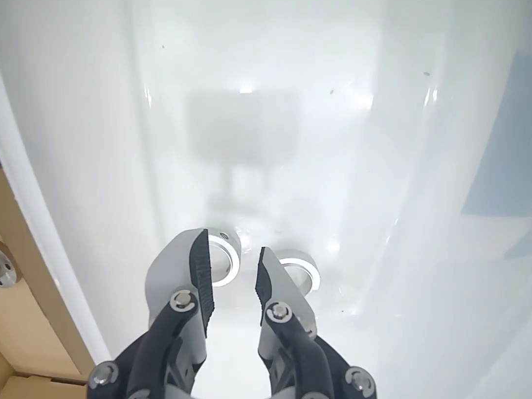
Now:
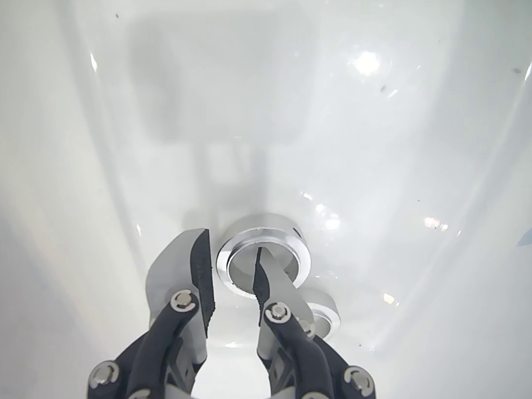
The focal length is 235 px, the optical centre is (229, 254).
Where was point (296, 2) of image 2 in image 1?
[273, 40]
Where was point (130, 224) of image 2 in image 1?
[157, 192]
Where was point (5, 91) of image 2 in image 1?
[82, 91]
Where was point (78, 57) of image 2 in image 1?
[136, 72]
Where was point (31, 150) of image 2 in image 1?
[93, 134]
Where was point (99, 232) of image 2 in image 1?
[132, 199]
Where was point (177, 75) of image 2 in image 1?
[198, 85]
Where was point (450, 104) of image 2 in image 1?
[381, 100]
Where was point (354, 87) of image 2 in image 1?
[312, 91]
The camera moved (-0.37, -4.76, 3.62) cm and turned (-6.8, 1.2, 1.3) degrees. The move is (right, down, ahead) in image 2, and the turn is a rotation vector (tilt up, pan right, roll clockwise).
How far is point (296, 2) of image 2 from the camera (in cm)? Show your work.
In image 1: (273, 40)
Lens distortion: too large to triangulate
Depth by eye ≈ 7.1 cm
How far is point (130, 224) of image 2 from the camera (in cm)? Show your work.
In image 1: (157, 192)
Lens distortion: small
With the camera's turn undone = (157, 192) rotated by (6.8, -1.2, -1.3) degrees = (147, 162)
Shift in y = 162 - 224 = -62 px
Pixels from centre = 162 - 254 = -92 px
Depth = (focal length × move down - pixels from centre × move ahead) / shift = (235 × (-4.76) - (-92) × 3.62) / (-62) = (-1118.6 - (-333.04)) / (-62) = -785.56 / (-62) = 12.7 cm
